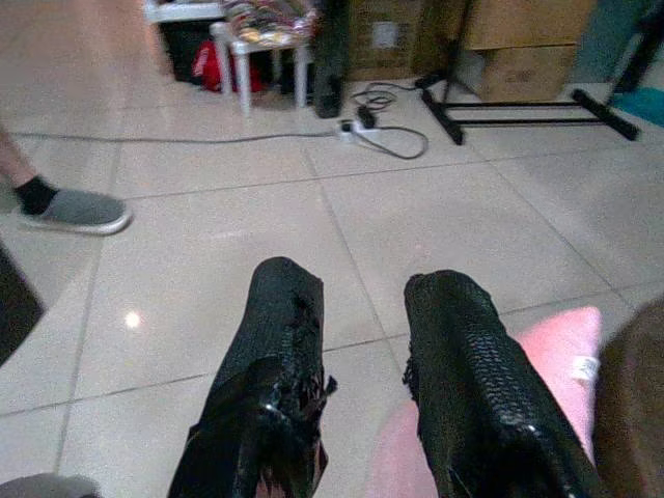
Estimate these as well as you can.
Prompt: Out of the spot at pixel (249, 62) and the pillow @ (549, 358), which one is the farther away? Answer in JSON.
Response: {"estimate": "spot at pixel (249, 62)"}

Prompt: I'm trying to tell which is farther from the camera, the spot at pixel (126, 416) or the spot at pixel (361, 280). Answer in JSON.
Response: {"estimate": "spot at pixel (361, 280)"}

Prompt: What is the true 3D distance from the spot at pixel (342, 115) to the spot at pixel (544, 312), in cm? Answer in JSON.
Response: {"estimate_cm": 91.0}

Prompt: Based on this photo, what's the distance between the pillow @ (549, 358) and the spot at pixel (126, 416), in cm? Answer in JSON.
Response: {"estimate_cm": 63.8}

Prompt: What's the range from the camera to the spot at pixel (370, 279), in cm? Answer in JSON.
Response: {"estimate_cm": 91.0}

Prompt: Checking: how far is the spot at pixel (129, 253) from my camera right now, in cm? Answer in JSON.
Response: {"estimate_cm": 94.4}

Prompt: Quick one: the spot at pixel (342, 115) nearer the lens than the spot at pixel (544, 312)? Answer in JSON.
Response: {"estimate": false}

